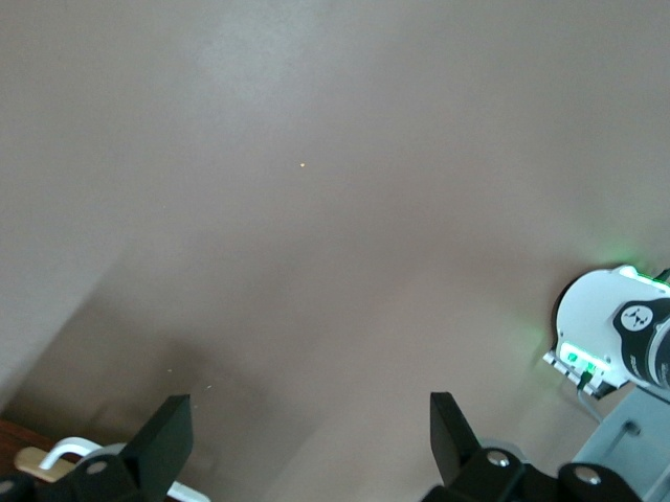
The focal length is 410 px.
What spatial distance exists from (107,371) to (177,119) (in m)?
0.323

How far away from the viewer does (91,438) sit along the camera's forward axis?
51.6 cm

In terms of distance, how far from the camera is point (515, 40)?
0.539 metres

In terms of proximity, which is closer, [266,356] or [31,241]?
[31,241]

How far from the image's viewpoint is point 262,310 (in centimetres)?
53.7

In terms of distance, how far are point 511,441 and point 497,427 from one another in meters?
0.046

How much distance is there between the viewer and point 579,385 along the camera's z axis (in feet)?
2.139

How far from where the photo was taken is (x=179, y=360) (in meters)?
0.523

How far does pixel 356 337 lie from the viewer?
22.73 inches

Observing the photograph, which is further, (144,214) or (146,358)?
(146,358)

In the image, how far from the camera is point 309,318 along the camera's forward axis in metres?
0.554

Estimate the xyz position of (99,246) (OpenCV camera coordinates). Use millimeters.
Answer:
(-280, -8, 473)

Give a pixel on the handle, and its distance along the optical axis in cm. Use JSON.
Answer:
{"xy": [63, 447], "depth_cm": 36.5}

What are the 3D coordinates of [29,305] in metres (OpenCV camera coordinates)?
(-0.360, 0.062, 0.469)

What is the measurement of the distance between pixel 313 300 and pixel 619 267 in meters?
0.511

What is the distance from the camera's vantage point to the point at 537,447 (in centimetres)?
70.8

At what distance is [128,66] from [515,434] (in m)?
0.785
